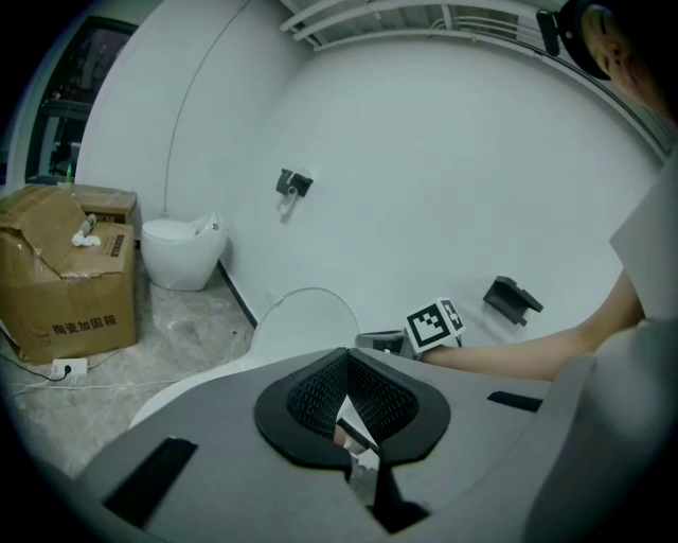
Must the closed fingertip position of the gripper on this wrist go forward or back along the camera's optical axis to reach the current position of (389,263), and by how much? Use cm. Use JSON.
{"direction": "forward", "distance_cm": 51.1}

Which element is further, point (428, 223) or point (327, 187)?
point (327, 187)

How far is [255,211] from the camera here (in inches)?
42.76

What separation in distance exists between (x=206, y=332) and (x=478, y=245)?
4.871 feet

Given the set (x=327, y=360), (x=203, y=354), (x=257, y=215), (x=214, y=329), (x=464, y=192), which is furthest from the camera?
(x=257, y=215)

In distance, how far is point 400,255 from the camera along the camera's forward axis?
59.8 centimetres

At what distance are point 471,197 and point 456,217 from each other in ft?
0.33

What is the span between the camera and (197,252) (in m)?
0.88

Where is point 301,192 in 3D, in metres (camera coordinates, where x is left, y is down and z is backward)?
(0.243, -0.436, -0.834)

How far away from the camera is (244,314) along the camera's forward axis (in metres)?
1.14

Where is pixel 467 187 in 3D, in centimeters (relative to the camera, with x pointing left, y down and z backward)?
(-45.4, -30.6, -46.8)

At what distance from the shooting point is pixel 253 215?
3.600 feet

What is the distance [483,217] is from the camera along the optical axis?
1.466 ft

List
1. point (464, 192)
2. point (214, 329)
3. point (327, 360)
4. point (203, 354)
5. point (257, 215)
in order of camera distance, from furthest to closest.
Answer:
point (257, 215) > point (214, 329) > point (203, 354) > point (464, 192) > point (327, 360)

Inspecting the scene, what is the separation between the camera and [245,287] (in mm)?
1139

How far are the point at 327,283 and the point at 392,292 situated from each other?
0.31 meters

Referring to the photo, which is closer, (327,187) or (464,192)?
(464,192)

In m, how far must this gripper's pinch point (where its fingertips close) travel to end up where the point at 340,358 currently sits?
0.02

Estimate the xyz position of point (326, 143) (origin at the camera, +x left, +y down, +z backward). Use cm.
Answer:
(10.3, -72.7, -78.1)

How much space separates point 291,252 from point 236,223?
0.81m

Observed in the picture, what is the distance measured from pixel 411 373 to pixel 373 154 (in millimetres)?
835

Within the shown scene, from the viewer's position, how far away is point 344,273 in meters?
0.72

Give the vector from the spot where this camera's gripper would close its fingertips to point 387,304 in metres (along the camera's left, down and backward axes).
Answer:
(-0.162, 0.086, -0.511)

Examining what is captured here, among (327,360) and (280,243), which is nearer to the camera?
(327,360)

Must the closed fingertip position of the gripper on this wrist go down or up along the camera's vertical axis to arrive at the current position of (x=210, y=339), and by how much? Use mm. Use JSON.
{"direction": "down", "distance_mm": 385}

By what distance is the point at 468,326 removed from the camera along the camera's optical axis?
1.544ft

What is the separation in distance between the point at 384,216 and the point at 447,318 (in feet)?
1.68
